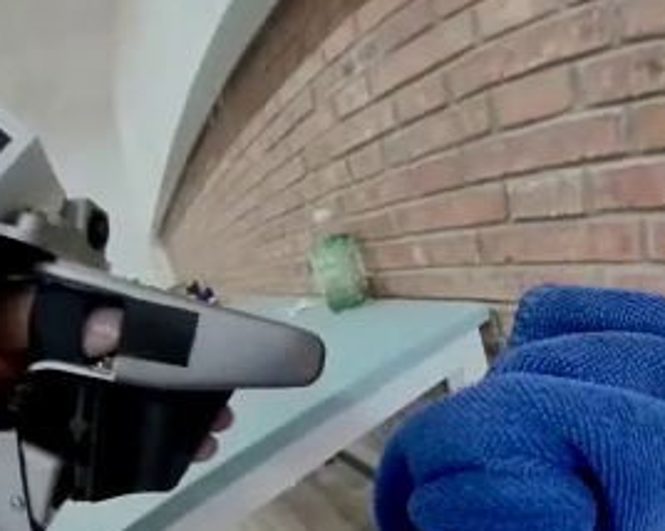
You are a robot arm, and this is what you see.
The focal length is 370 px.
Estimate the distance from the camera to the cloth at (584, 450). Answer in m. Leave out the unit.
0.058

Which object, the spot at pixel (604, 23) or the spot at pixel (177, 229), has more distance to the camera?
spot at pixel (177, 229)

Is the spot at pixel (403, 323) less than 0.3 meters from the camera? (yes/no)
No.

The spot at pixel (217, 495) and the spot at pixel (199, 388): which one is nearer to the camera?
spot at pixel (199, 388)

